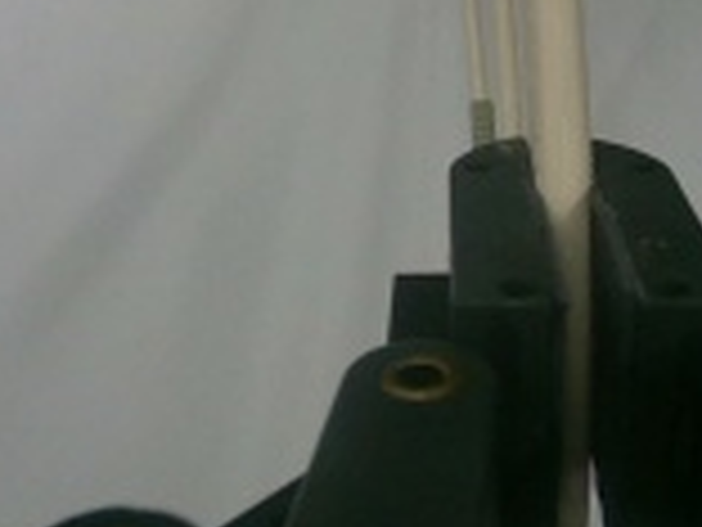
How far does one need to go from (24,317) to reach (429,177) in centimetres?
11.3

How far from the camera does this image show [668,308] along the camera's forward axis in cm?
7.7

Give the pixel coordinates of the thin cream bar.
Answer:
[555,20]

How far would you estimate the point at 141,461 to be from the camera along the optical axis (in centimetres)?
24.9

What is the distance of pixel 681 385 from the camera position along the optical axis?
0.078 m

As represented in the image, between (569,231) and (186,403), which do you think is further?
(186,403)

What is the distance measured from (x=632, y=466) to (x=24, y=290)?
0.710 feet

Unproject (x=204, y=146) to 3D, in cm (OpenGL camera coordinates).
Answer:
(-4.1, 3.4, -28.5)

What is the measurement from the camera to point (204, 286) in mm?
267

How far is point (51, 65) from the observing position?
29.8cm

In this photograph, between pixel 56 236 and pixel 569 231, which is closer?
pixel 569 231

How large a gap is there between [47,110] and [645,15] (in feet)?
0.611

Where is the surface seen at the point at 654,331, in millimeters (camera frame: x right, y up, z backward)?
(25, -6, -78)

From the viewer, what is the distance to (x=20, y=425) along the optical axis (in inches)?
9.96

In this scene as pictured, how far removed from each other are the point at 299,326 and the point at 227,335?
0.018 metres

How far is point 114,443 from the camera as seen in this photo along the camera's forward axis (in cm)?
25.0

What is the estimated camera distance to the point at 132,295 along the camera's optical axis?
26.7 cm

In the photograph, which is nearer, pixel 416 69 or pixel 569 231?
pixel 569 231
